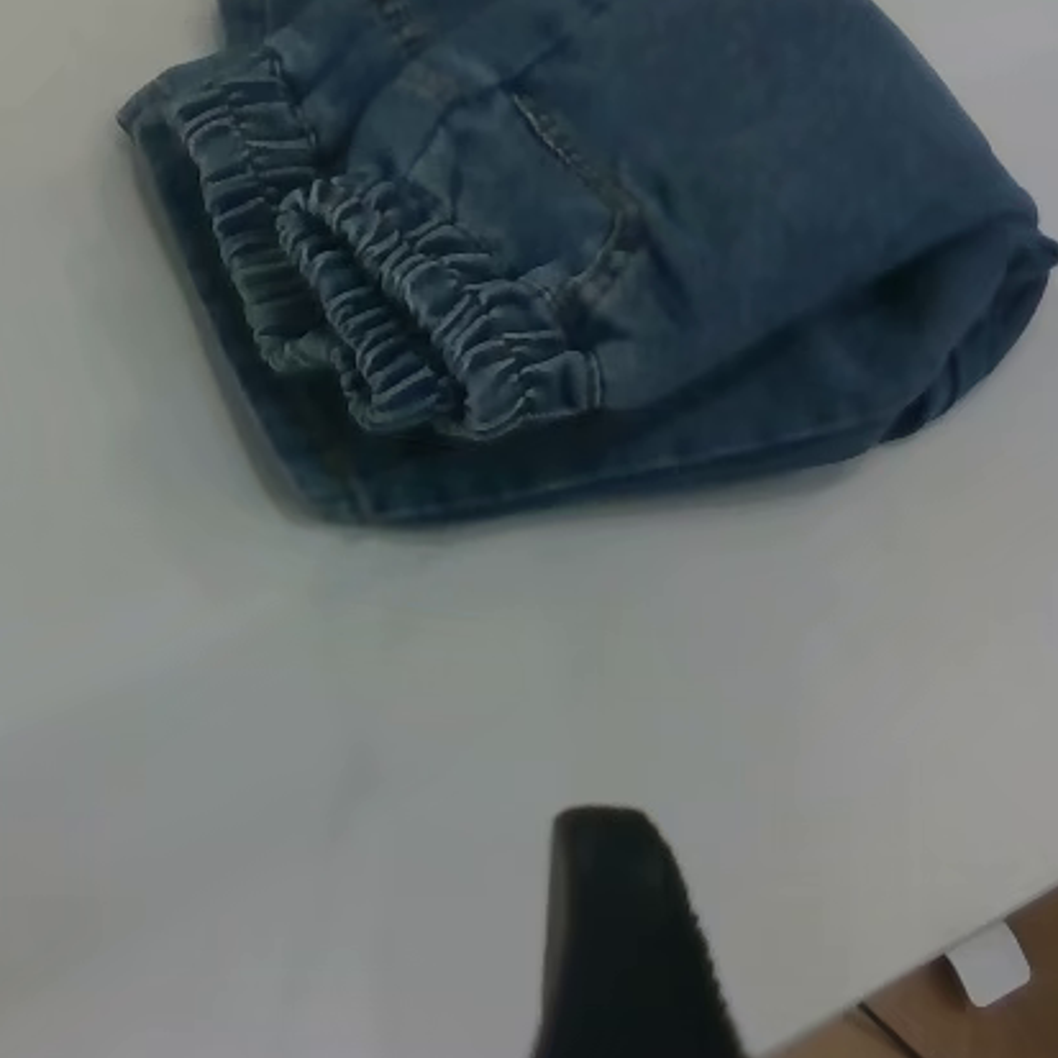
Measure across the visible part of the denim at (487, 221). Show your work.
True span ~ 26.7 cm
Edges: (186, 265), (990, 148)
Span in pixels = sqrt((990 - 186)**2 + (265 - 148)**2) = 812 px
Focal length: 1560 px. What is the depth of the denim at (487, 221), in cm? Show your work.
Depth = focal length * true span / span in pixels = 1560 * 26.7 / 812 = 51.3 cm
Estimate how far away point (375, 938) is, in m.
0.42
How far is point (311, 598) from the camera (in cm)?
46.6
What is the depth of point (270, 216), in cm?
47.5
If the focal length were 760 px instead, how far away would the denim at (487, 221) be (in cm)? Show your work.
Depth = focal length * true span / span in pixels = 760 * 26.7 / 812 = 25.0 cm
